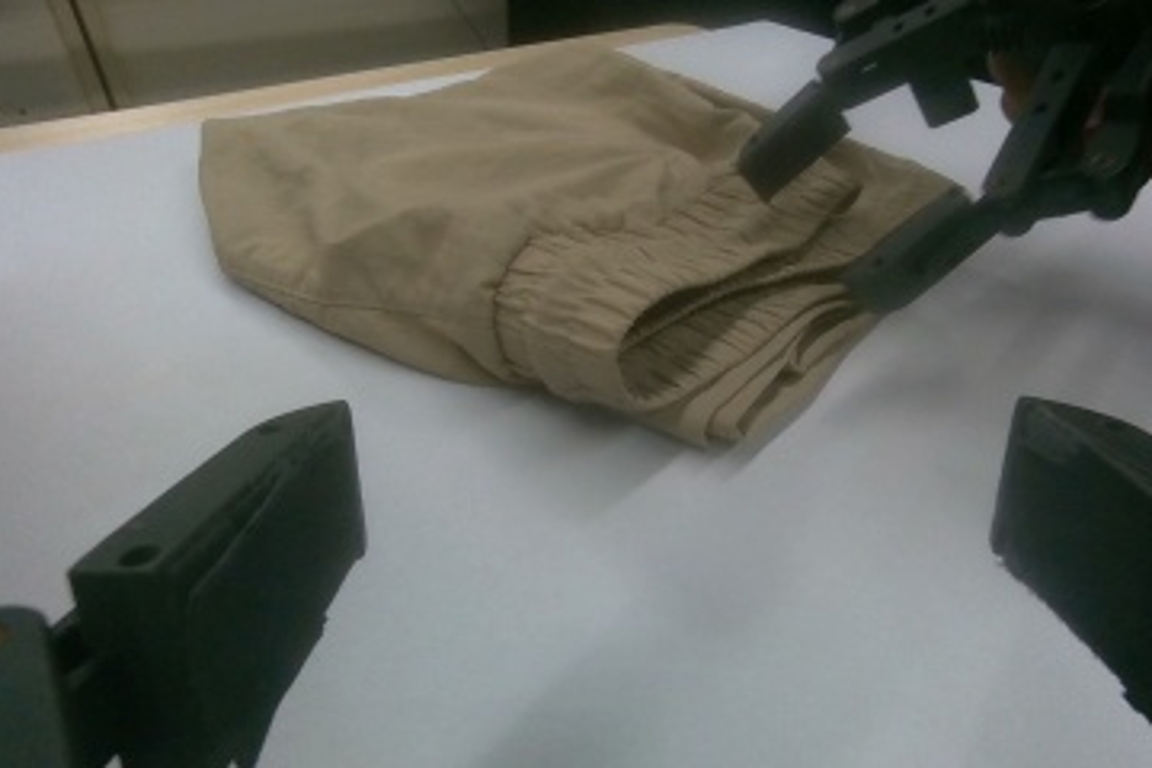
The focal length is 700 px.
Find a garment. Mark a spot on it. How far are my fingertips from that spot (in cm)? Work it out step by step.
Where the fingertips would meet: pixel (668, 430), depth ≈ 11.4 cm
Garment: pixel (510, 225), depth ≈ 20.8 cm
Ahead = object depth - fingertip depth = 20.8 - 11.4 = 9.4 cm
Right of the fingertips ≈ -3.9 cm
Down from the fingertips ≈ -5.5 cm
Straight-line distance = √(ahead² + right² + down²) = √(9.4² + (-3.9)² + (-5.5)²) = 11.6 cm
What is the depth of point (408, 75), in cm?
51.4
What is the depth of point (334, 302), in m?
0.227
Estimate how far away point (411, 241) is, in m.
0.213
